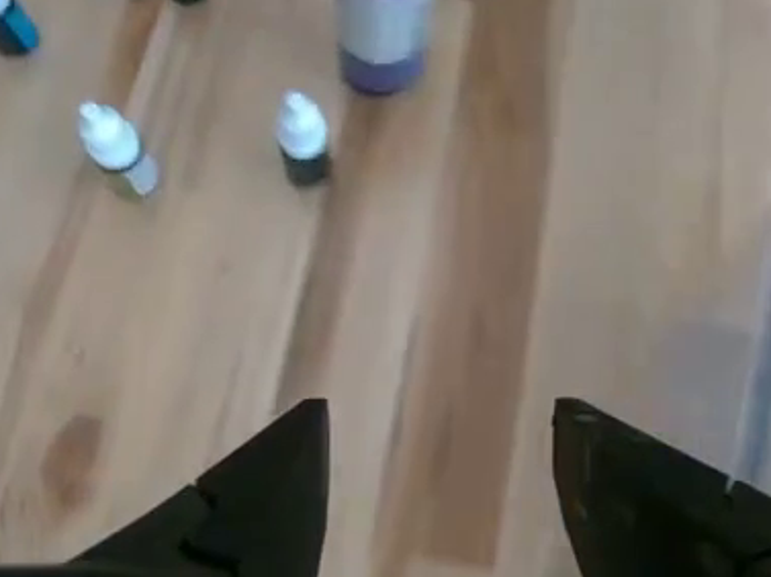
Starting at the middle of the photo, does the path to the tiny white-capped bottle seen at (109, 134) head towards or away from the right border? Away from.
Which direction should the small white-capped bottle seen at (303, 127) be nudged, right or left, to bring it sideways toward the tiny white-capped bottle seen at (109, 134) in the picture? Left.
